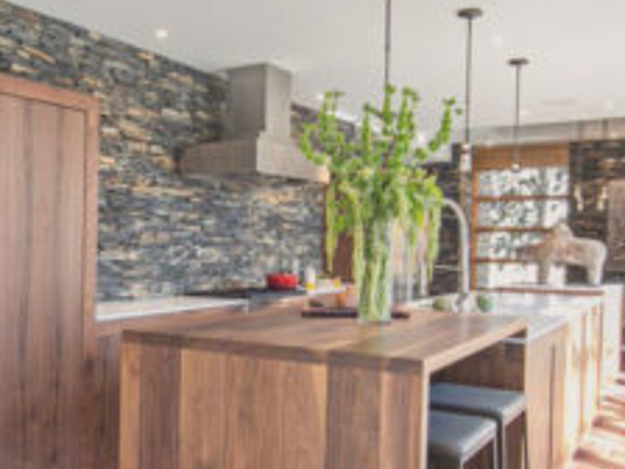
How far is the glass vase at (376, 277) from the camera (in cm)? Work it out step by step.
Endpoints: (374, 219), (373, 322)
True span ≈ 34.8 cm
Span in the image = sqrt((374 - 373)^2 + (322 - 219)^2) = 103 px
Focal length ≈ 720 px
Distance = focal length * true span / span in the image = 720 * 34.8 / 103 = 243.3 cm
